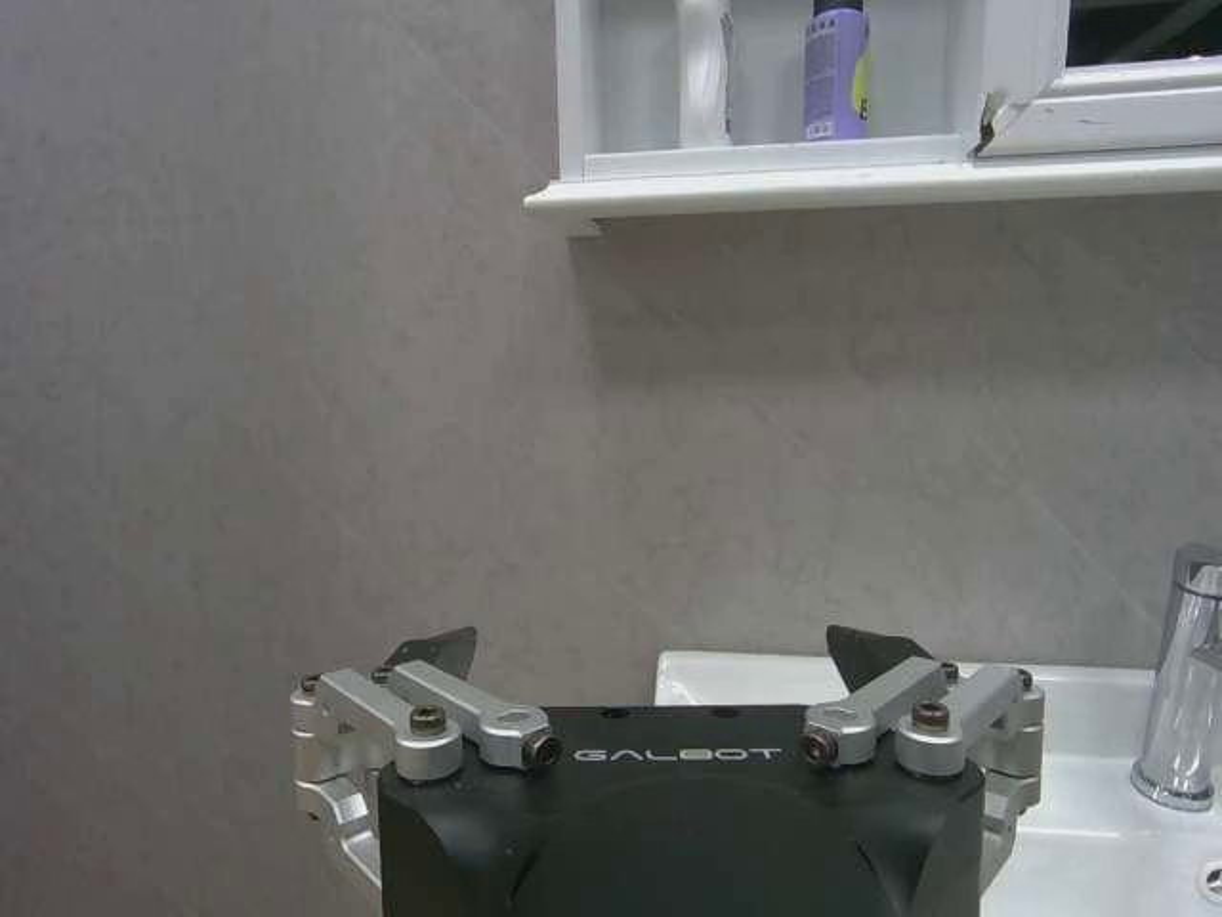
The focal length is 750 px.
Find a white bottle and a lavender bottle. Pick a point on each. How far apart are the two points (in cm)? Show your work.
White bottle: pixel (697, 85), depth ≈ 53.1 cm
Lavender bottle: pixel (837, 33), depth ≈ 51.2 cm
Offset across the image ≈ 9.8 cm
Depth offset = 53.1 - 51.2 = 1.9 cm
Total distance = √(offset across the image² + depth offset²) = √(9.8² + 1.9²) = 10.0 cm
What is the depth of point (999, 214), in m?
0.578
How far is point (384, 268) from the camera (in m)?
0.666
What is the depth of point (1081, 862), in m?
0.526
